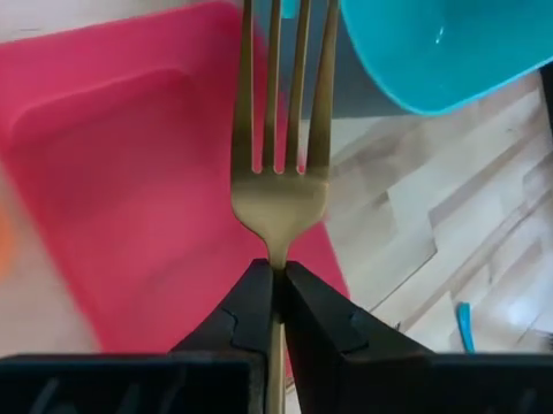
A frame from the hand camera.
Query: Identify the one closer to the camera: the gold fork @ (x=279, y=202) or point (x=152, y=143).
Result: the gold fork @ (x=279, y=202)
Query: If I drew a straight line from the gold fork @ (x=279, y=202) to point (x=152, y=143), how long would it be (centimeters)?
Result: ~13.9 cm
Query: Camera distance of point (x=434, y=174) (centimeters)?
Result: ~37.6 cm
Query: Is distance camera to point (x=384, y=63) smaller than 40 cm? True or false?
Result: true
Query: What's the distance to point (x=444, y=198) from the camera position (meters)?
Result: ~0.386 m
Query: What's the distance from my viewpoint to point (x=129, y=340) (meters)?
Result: ~0.208 m
